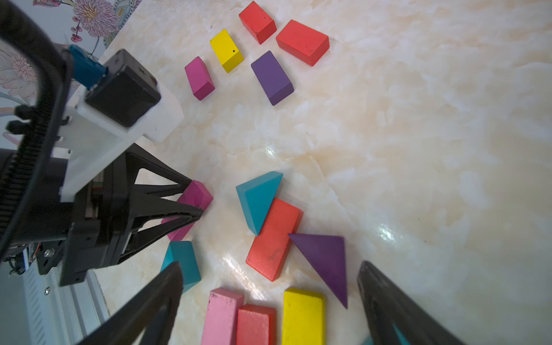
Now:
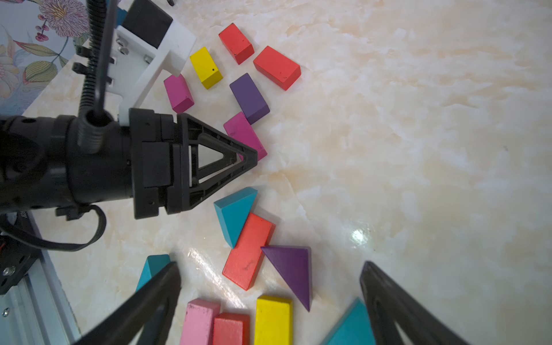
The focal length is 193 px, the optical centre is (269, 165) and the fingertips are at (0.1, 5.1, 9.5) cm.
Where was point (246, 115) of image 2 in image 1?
[268, 95]
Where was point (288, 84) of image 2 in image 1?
[314, 59]
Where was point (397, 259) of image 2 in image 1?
[454, 252]
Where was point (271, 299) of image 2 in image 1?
[300, 292]
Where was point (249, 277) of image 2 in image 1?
[275, 267]
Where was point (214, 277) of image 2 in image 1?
[237, 266]
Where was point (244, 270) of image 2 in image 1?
[270, 259]
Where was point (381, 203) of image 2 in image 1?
[432, 186]
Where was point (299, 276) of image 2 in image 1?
[333, 268]
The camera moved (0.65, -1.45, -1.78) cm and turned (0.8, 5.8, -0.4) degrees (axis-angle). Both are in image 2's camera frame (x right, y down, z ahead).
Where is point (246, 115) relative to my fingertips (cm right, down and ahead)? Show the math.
Same point in image 1: (268, 95)
Lens distortion: small
Corrected for the turn = (268, 95) rotated by (-0.8, -5.8, 0.4) degrees = (249, 98)
Disparity in y = 98 - 115 = -17 px
Pixels from centre = 98 - 165 = -67 px
Depth = (focal length * move down - pixels from centre * move ahead) / disparity = (193 * (-1.45) - (-67) * (-1.78)) / (-17) = (-279.85 - 119.26) / (-17) = -399.11 / (-17) = 23.5 cm
Right of the camera: about -2.8 cm
Down from the camera: about -5.7 cm
From the fingertips = (right, down, depth) - fingertips = (-2.8, -5.7, 23.5) - (0.1, 5.1, 9.5) = (-2.9, -10.8, 14.0) cm
Would closing now pinch that exact spot? no
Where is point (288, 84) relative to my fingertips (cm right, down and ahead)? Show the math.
Same point in image 1: (314, 59)
Lens distortion: small
Corrected for the turn = (314, 59) rotated by (-0.8, -5.8, 0.4) degrees = (294, 65)
Disparity in y = 65 - 84 = -19 px
Pixels from centre = 65 - 165 = -100 px
Depth = (focal length * move down - pixels from centre * move ahead) / disparity = (193 * (-1.45) - (-100) * (-1.78)) / (-19) = (-279.85 - 178) / (-19) = -457.85 / (-19) = 24.1 cm
Right of the camera: about 2.3 cm
Down from the camera: about -9.4 cm
From the fingertips = (right, down, depth) - fingertips = (2.3, -9.4, 24.1) - (0.1, 5.1, 9.5) = (2.2, -14.5, 14.6) cm
Would closing now pinch that exact spot? no
